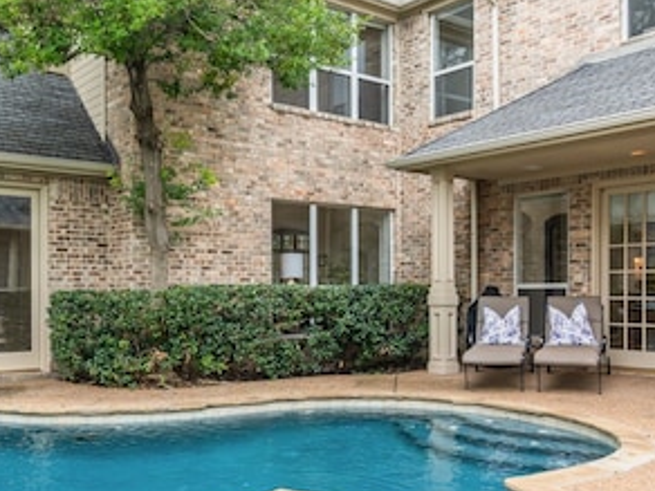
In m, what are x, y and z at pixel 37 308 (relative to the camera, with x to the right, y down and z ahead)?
(-3.98, 0.86, 9.22)

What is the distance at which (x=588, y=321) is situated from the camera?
352 inches

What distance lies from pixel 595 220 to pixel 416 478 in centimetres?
633

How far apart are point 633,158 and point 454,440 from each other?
4.96m

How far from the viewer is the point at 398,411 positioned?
7.65m

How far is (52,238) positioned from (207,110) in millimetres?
2850

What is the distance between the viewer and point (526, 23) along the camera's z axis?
11.4 meters

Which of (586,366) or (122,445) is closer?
(122,445)

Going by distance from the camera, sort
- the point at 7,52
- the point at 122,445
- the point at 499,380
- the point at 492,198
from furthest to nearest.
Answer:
the point at 492,198
the point at 499,380
the point at 7,52
the point at 122,445

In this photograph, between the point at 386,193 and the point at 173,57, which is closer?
the point at 173,57

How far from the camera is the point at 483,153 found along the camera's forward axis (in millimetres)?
9051

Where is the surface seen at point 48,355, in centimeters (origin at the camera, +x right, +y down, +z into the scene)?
(-386, 152, 927)

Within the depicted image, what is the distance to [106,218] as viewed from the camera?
9.88m

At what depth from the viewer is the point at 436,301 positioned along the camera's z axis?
9773mm

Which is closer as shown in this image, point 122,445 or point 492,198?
point 122,445

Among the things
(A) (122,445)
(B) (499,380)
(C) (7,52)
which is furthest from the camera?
(B) (499,380)

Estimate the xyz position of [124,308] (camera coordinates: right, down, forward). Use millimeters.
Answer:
(-2507, 778, 8422)

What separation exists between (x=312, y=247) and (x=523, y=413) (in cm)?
499

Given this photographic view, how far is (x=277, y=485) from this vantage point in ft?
16.3

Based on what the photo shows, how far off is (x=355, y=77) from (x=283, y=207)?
273 centimetres

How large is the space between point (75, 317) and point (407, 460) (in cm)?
475

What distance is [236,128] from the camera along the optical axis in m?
10.5

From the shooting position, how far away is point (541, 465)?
19.0ft
